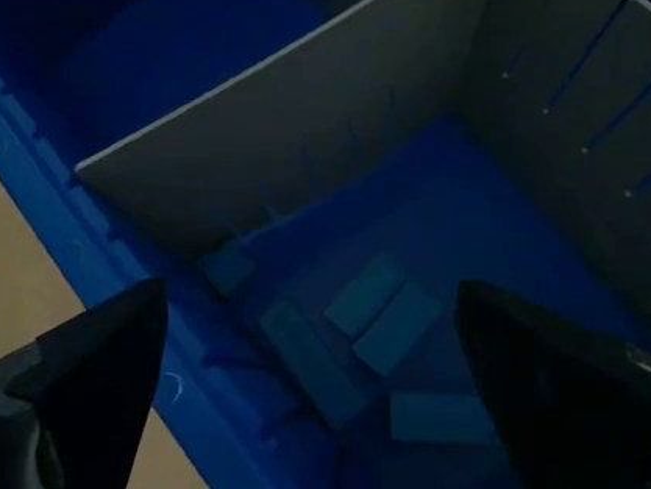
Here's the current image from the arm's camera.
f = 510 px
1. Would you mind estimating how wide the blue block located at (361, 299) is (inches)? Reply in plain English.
My estimate is 1.1 in.
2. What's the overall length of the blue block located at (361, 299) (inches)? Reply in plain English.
Somewhere around 2.3 in.
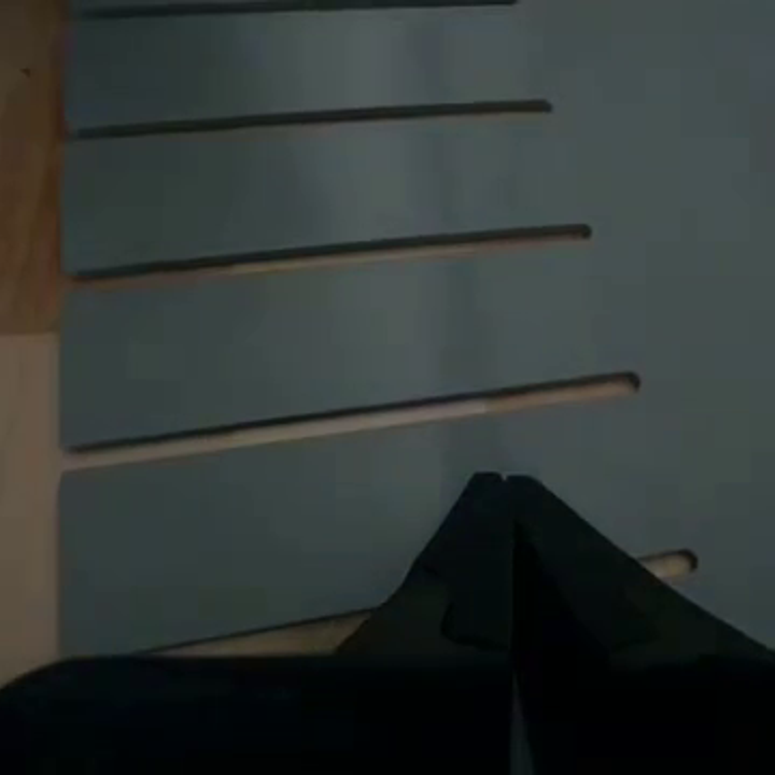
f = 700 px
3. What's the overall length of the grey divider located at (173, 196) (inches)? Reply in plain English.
Somewhere around 3.3 in.
